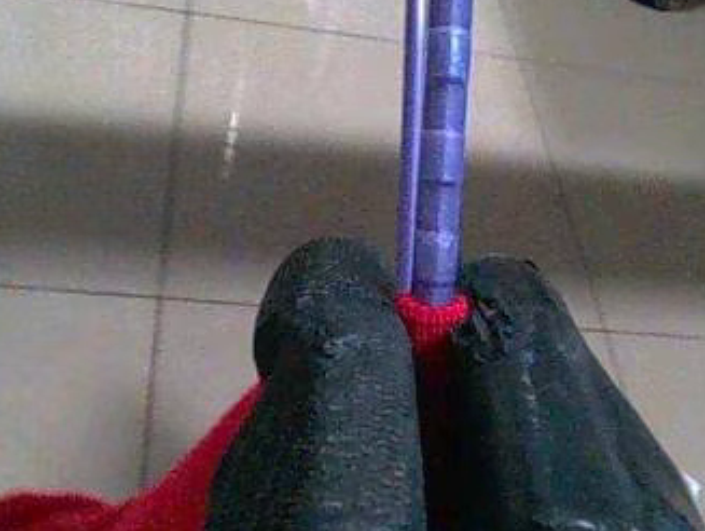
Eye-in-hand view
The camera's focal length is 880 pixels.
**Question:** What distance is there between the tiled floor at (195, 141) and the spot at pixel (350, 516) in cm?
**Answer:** ~115 centimetres

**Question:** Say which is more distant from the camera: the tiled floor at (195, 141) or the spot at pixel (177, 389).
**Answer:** the tiled floor at (195, 141)

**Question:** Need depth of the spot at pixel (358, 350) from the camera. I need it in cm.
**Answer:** ~7 centimetres

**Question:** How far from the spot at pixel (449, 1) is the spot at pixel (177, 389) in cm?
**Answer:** ~89 centimetres

